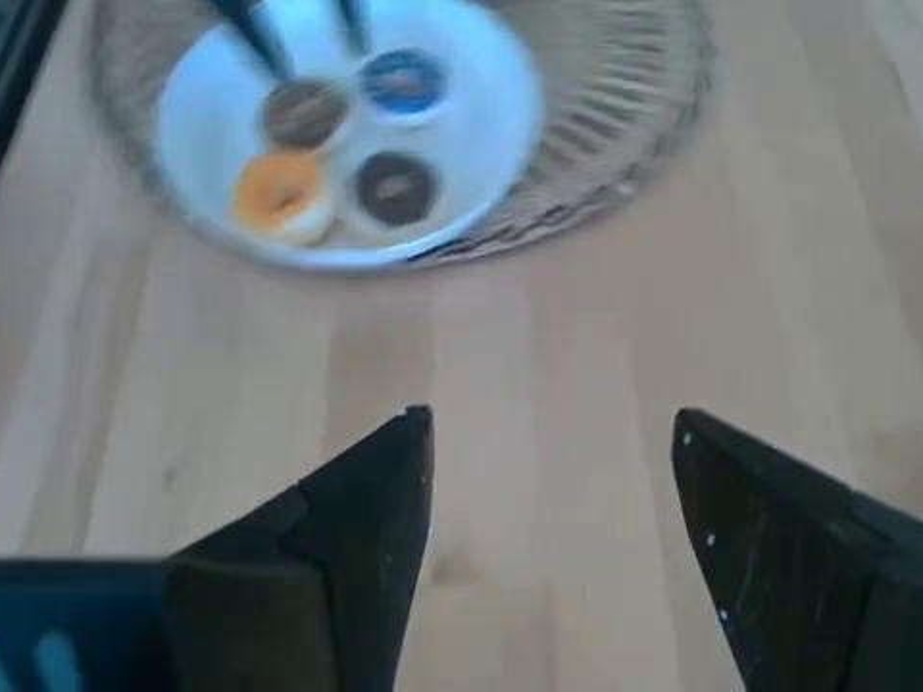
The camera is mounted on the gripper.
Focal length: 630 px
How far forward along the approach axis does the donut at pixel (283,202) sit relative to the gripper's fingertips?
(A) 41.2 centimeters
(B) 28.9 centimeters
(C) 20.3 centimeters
(C)
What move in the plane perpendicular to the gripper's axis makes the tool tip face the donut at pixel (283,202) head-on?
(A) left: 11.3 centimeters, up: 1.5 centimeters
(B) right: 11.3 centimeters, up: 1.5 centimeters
(A)
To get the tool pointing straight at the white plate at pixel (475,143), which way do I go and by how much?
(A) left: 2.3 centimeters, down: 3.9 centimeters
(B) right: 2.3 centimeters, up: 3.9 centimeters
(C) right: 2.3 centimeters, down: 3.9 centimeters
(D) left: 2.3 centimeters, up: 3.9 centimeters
(D)
